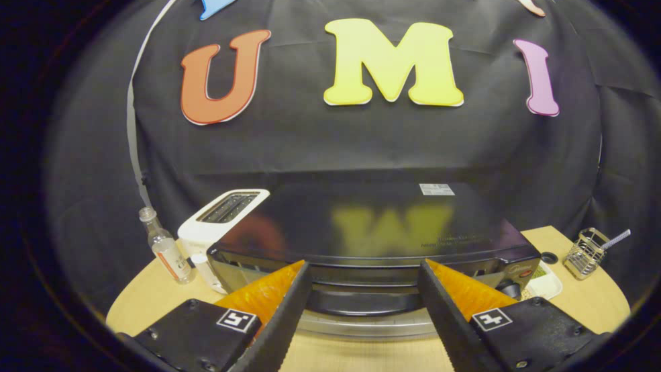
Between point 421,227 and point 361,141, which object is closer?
point 421,227

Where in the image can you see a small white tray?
(544, 287)

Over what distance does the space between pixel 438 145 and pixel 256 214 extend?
0.44 meters

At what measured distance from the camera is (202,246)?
0.893ft

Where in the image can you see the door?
[364, 300]

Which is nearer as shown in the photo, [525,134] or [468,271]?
[468,271]

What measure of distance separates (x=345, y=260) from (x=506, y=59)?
0.70 meters

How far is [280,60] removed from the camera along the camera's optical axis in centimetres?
45.6

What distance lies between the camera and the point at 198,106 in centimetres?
50.3

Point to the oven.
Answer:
(374, 233)

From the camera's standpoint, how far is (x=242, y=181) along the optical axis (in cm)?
55.3

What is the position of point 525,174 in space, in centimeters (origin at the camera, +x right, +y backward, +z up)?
(56.8, -44.3, 3.8)

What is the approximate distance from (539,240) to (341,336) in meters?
0.55

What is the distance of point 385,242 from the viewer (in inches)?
7.30

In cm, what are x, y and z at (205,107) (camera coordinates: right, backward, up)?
(-37.1, -50.2, 25.0)

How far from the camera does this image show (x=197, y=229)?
29.3 cm

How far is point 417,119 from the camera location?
0.46m

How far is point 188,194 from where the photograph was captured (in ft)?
1.91

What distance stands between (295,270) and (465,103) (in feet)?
1.81

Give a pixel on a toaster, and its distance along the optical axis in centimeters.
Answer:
(223, 222), 31.5 centimeters

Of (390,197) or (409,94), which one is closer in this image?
(390,197)

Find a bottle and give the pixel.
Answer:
[166, 250]
